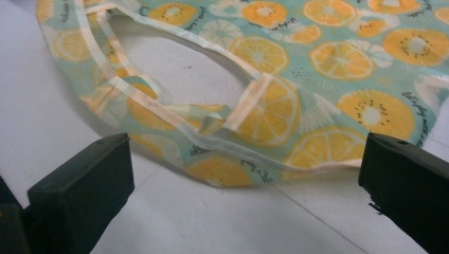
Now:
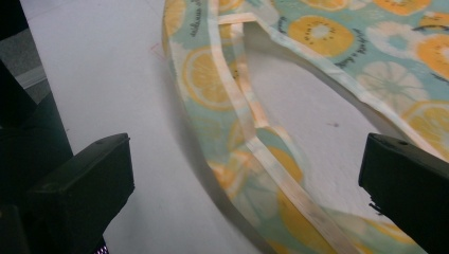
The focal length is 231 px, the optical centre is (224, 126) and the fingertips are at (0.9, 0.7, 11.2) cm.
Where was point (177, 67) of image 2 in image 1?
[49, 41]
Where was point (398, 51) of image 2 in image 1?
[228, 14]
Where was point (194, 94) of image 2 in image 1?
[63, 56]
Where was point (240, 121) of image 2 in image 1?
[99, 65]
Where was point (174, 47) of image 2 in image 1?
[45, 29]
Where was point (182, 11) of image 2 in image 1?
[51, 5]
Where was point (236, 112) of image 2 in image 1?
[96, 60]
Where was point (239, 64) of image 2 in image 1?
[112, 41]
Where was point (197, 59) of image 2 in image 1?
[67, 36]
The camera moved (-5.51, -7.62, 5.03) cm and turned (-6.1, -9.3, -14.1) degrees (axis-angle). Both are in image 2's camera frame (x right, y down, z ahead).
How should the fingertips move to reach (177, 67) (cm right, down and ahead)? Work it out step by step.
Same point in image 1: (49, 41)
Lens distortion: small
Without the rotation = (49, 41) rotated by (6.1, 9.3, 14.1) degrees = (121, -13)
Shift in y = -13 − 67 = -80 px
Pixels from centre = -13 − 126 = -139 px
Depth = (focal length × move down − pixels from centre × move ahead) / shift = (231 × (-7.62) − (-139) × 5.03) / (-80) = (-1760.22 − (-699.17)) / (-80) = -1061.05 / (-80) = 13.3 cm
Right of the camera = (x − centre x) × depth / focal length = (177 − 224) × 13.3 / 231 = -2.7 cm
Down from the camera = (y − centre y) × depth / focal length = (67 − 126) × 13.3 / 231 = -3.4 cm
Offset = (right, down, depth) − fingertips = (-2.7, -3.4, 13.3) − (0.9, 0.7, 11.2) = (-3.6, -4.1, 2.1) cm
Would the fingertips close on that exact spot? no
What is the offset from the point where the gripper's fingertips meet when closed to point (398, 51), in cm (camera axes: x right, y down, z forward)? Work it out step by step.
Same point in image 1: (228, 14)
Lens distortion: small
Without the rotation = (228, 14) rotated by (6.1, 9.3, 14.1) degrees = (300, -12)
Shift in x = 300 − 398 = -98 px
Pixels from centre = 300 − 224 = 76 px
Depth = (focal length × move right − pixels from centre × move ahead) / shift = (231 × (-5.51) − 76 × 5.03) / (-98) = (-1272.81 − 382.28) / (-98) = -1655.09 / (-98) = 16.9 cm
Right of the camera ≈ 12.9 cm
Down from the camera ≈ -5.6 cm
Offset = (right, down, depth) − fingertips = (12.9, -5.6, 16.9) − (0.9, 0.7, 11.2) = (12.0, -6.3, 5.7) cm
Would the fingertips close on that exact spot? no
